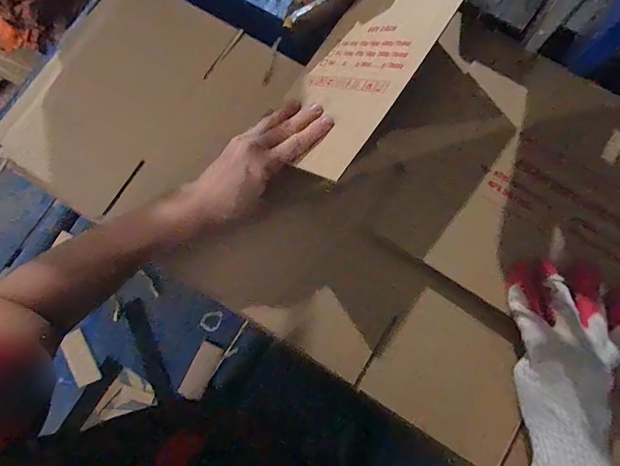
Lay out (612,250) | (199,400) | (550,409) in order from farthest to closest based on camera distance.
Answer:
(199,400) → (612,250) → (550,409)

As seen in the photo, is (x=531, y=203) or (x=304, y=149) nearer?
(x=304, y=149)

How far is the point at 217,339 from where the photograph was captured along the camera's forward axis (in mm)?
565

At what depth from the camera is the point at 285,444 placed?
53.2cm

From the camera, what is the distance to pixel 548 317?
337 millimetres

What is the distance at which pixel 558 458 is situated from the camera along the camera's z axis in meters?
0.300

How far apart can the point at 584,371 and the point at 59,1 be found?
4.689 feet

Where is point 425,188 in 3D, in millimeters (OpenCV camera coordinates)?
(125, -48, 401)

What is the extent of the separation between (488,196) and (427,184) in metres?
0.063

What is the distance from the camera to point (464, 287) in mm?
378

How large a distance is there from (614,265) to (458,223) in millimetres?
148

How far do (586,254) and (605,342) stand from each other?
8.5cm

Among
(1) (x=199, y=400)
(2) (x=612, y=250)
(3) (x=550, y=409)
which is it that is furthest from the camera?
(1) (x=199, y=400)

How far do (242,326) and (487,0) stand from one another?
0.520 metres

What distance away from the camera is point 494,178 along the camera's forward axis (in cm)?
39.4

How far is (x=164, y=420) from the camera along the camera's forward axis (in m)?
0.532

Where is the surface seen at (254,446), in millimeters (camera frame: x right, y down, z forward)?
(-79, 303, 528)

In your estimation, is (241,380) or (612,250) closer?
(612,250)

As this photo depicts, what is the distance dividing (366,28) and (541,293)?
323mm

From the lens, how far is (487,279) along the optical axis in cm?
37.2

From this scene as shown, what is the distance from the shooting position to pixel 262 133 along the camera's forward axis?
0.351m

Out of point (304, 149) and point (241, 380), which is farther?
point (241, 380)

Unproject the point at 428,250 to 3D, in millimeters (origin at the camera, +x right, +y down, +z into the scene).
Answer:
(124, 18, 390)
